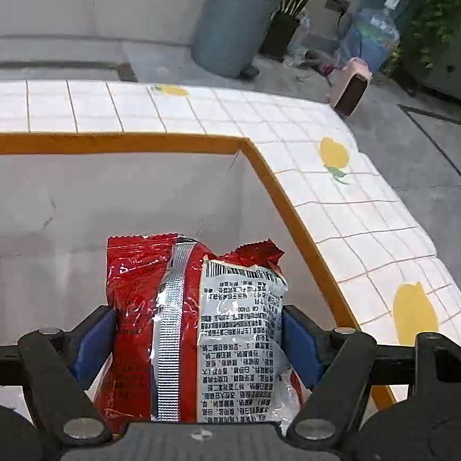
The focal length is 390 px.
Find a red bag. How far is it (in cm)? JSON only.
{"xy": [153, 378], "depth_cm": 11.7}
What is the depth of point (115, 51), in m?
1.319
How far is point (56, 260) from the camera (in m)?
0.264
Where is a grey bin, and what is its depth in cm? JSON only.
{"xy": [238, 11], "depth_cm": 123.1}
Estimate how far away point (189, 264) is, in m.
0.132
